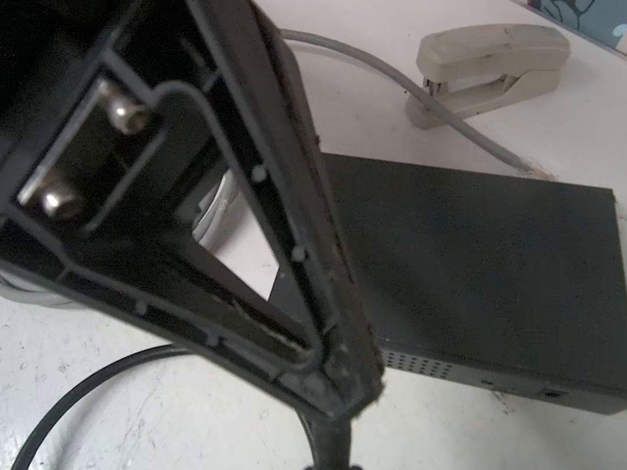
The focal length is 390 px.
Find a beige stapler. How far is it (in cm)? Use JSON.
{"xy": [516, 54], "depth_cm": 24.3}
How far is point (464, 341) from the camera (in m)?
0.170
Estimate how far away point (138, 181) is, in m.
0.074
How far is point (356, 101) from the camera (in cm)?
28.6
